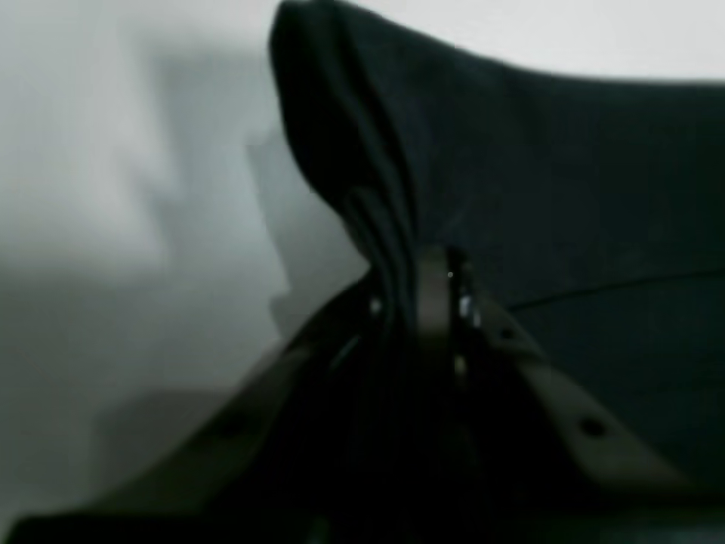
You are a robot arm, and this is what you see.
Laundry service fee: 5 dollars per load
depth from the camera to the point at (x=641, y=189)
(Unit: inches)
approximately 5 in
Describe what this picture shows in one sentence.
A blurry close-up shows dark fabric bunched up near a dark gripper, against a pale grey and white background.
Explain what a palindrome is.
A palindrome is a word or phrase that reads the same forwards and backwards.
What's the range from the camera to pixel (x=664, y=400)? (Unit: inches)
approximately 5 in
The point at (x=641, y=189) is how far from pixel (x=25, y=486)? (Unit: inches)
approximately 10 in
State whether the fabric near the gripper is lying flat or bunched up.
Bunched up
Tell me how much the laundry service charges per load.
5 dollars
